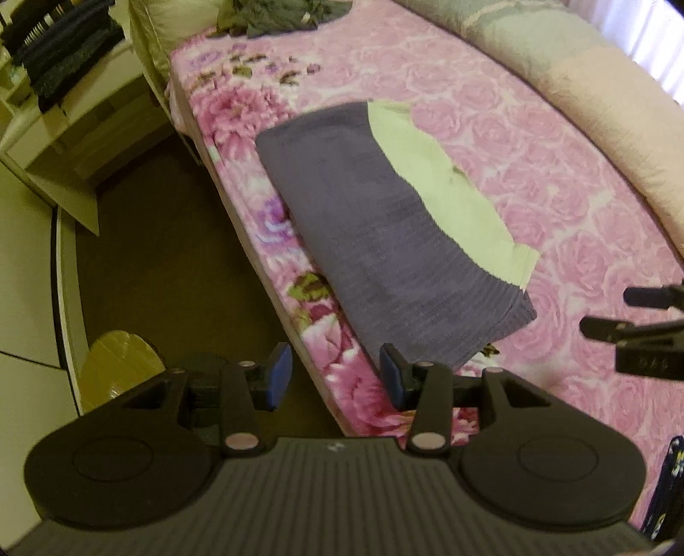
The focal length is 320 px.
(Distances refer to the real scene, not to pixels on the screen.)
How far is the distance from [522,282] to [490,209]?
123mm

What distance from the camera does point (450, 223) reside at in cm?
40.3

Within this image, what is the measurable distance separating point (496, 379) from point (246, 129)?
0.587 meters

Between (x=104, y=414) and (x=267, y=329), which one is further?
(x=267, y=329)

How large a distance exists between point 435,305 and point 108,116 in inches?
54.46

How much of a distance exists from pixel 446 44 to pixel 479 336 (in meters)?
0.758

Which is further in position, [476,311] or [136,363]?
[136,363]

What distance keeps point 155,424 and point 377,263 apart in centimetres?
33.0

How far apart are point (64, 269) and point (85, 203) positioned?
0.314 metres

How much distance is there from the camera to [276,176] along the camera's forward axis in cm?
46.3

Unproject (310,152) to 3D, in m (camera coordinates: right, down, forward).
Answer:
(-0.040, -0.186, 0.462)

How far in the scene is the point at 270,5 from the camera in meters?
0.627

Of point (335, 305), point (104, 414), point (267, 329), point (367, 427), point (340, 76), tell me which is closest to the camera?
point (104, 414)

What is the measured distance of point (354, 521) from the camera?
40 mm

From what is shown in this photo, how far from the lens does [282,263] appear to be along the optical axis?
0.435 meters

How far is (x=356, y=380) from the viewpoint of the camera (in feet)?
1.185

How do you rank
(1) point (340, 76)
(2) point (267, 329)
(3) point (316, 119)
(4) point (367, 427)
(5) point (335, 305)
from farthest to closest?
(2) point (267, 329), (1) point (340, 76), (3) point (316, 119), (5) point (335, 305), (4) point (367, 427)

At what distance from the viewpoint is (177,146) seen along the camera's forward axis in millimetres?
1254

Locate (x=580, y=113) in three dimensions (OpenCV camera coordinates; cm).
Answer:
(54.3, -35.5, 48.2)

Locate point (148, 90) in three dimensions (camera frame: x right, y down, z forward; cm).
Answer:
(-75.9, -74.4, 96.3)

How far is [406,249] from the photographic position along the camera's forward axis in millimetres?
384

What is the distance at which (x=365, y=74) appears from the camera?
0.592 metres

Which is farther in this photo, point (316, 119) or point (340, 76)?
point (340, 76)
